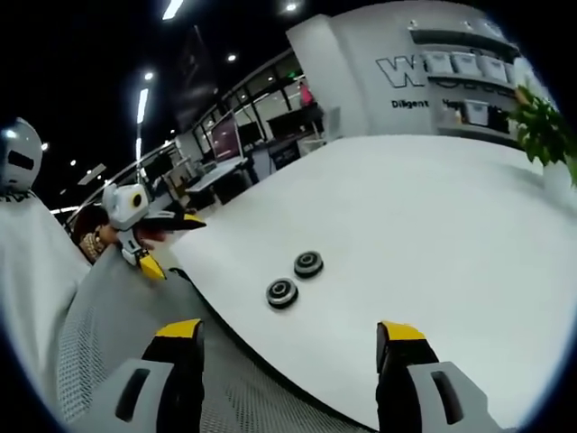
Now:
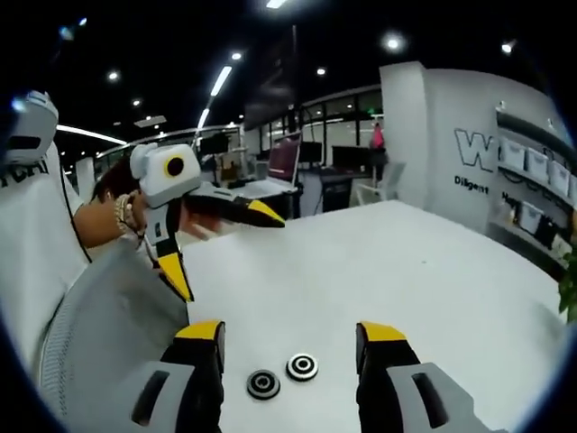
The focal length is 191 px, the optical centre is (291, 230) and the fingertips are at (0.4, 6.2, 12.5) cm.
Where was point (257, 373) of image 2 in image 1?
[272, 284]
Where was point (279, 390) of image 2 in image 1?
[297, 292]
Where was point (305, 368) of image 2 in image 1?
[309, 261]
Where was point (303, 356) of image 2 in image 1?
[305, 253]
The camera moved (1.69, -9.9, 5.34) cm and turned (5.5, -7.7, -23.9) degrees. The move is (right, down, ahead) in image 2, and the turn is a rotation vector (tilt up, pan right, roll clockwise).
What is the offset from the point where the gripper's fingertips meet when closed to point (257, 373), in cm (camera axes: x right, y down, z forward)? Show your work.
Same point in image 1: (272, 284)
Lens distortion: too large to triangulate
Depth ≈ 19.6 cm
Right of the camera ≈ -4.4 cm
Down from the camera ≈ 18.8 cm
From the fingertips = (right, down, depth) - fingertips = (-4.4, 18.8, 19.6) - (0.4, 6.2, 12.5) = (-4.8, 12.6, 7.1) cm
Between the fingers? no
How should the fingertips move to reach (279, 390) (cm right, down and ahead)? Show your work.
Same point in image 1: (297, 292)
Lens distortion: too large to triangulate
Depth ≈ 18.7 cm
Right of the camera ≈ -1.5 cm
Down from the camera ≈ 21.1 cm
From the fingertips = (right, down, depth) - fingertips = (-1.5, 21.1, 18.7) - (0.4, 6.2, 12.5) = (-1.9, 14.9, 6.2) cm
Between the fingers? no
